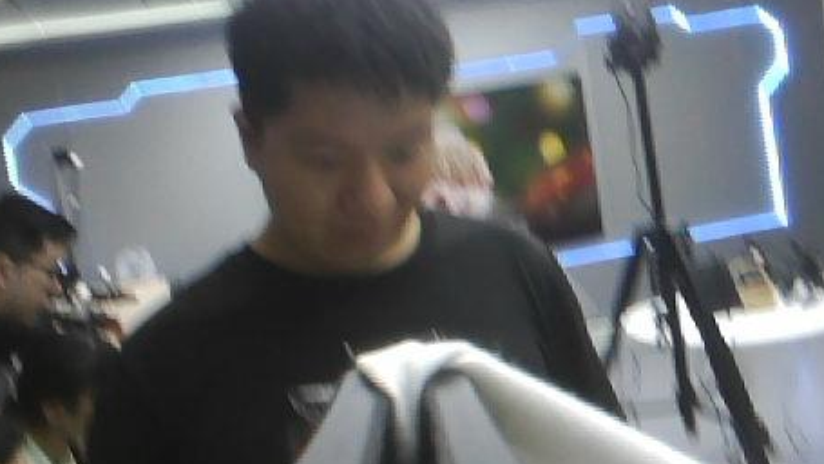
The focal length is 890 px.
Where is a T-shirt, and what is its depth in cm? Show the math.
Pixel: (220, 386)
Edges: (90, 454), (564, 279)
Span in pixels = sqrt((564 - 90)**2 + (454 - 279)**2) = 505 px
Actual span ~ 34.9 cm
Depth = focal length * actual span / span in pixels = 890 * 34.9 / 505 = 61.5 cm
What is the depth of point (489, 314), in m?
0.618
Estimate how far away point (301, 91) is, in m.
0.513
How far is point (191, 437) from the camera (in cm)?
56.2
